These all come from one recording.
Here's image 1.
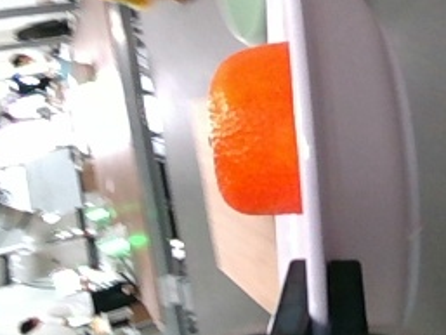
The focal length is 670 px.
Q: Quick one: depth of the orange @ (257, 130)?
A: 0.19 m
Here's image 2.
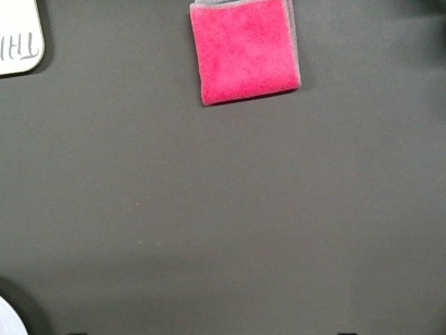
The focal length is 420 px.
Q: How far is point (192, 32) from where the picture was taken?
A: 0.53 m
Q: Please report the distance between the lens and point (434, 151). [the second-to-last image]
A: 0.37 m
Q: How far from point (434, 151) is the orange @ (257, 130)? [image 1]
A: 0.22 m
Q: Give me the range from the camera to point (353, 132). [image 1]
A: 0.16 m
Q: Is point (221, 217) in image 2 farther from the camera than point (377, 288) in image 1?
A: yes
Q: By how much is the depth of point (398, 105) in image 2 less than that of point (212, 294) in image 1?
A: 0.62 m
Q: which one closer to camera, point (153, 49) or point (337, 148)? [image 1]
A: point (337, 148)
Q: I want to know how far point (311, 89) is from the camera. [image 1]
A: 0.15 m
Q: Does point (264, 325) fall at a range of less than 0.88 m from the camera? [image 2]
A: yes
